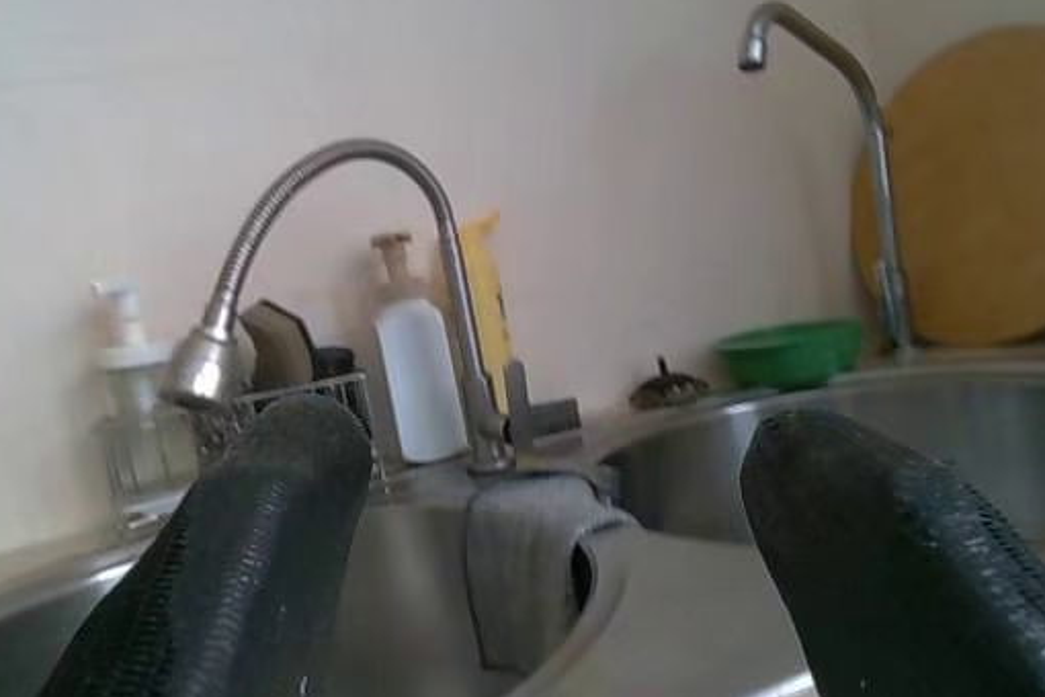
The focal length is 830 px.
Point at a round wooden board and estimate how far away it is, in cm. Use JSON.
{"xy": [1021, 132], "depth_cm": 76.5}
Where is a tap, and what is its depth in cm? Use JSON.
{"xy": [771, 15], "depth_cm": 69.6}
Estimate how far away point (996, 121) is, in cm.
77.7
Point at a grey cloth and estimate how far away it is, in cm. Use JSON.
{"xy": [529, 523], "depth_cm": 51.3}
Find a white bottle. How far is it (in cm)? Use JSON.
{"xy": [410, 326], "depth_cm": 67.6}
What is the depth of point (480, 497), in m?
0.572
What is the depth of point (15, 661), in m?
0.495
